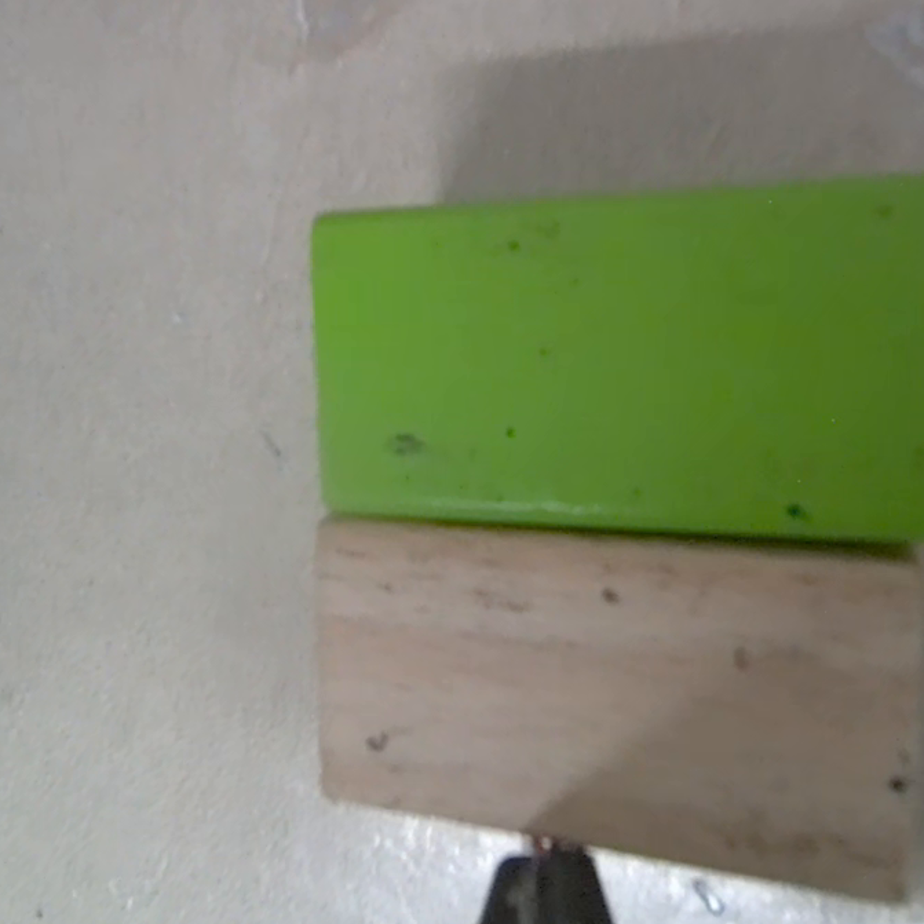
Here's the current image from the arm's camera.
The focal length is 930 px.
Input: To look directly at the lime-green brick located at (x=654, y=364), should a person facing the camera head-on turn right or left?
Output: Left
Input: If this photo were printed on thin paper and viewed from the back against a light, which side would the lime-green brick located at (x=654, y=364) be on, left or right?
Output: Left
